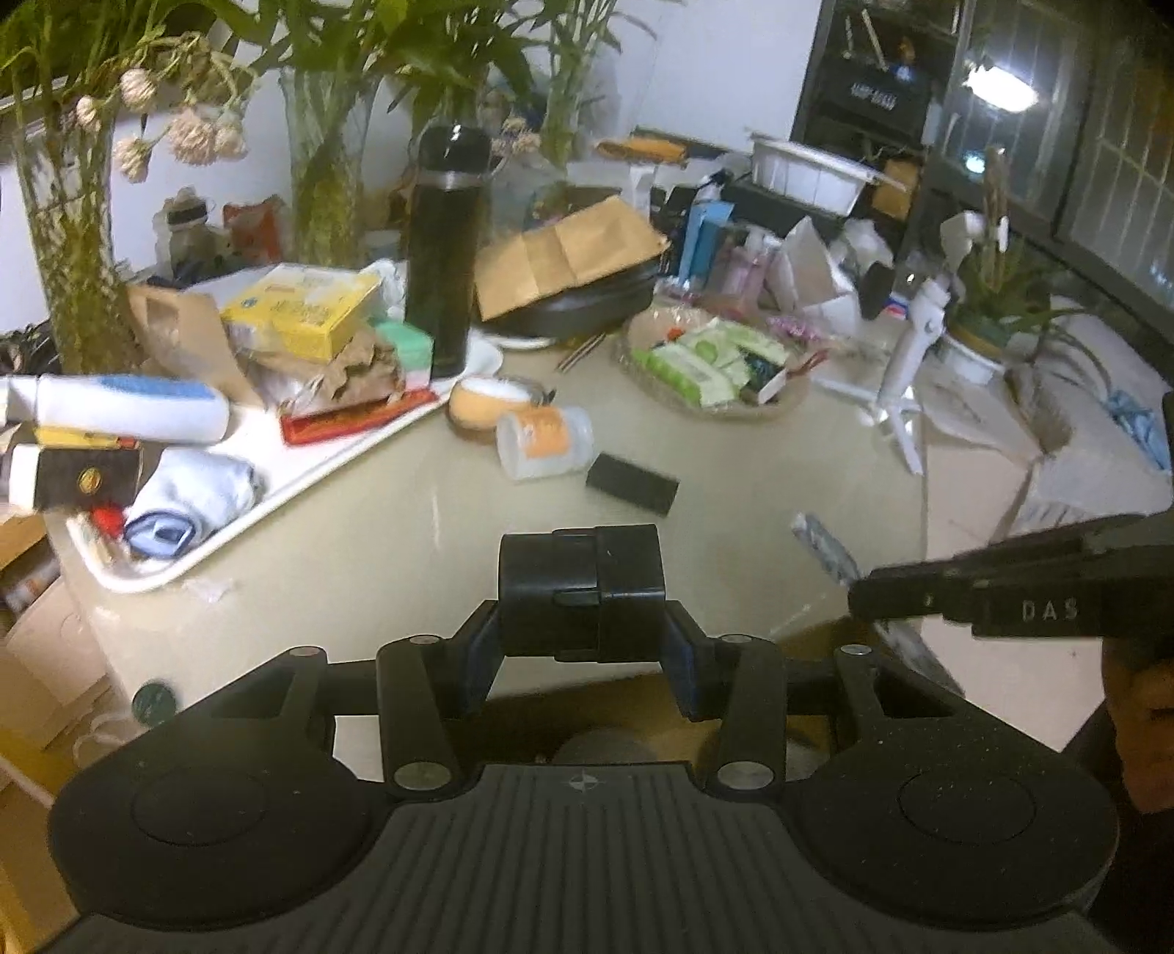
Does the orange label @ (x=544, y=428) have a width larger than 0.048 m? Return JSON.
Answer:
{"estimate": false}
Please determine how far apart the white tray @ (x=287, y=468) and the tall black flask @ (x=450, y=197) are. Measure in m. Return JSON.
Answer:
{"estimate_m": 0.255}
